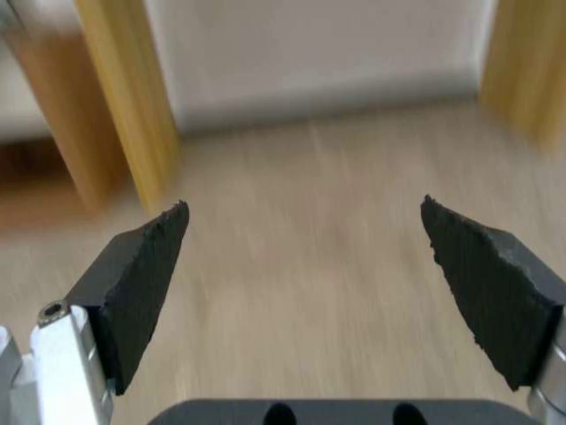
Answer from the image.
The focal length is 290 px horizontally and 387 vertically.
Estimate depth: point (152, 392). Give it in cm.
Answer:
56.3cm
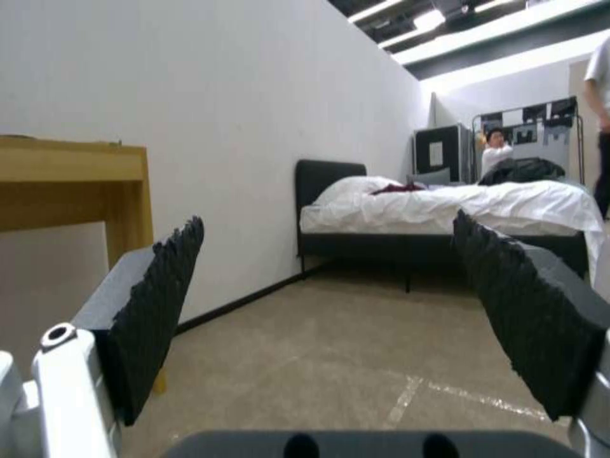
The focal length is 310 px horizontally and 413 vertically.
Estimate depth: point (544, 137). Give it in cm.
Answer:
485.6cm
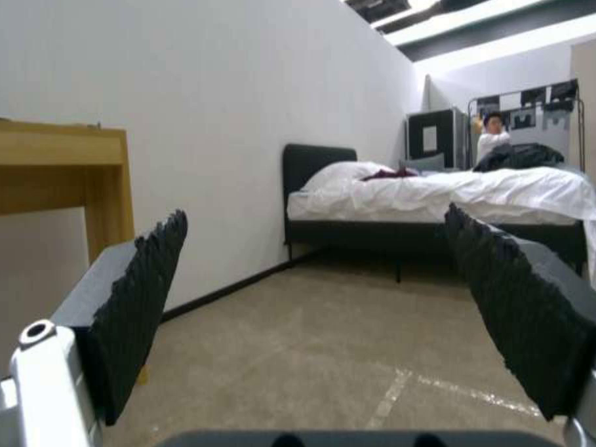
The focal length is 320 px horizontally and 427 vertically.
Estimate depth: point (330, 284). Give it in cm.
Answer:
235.0cm
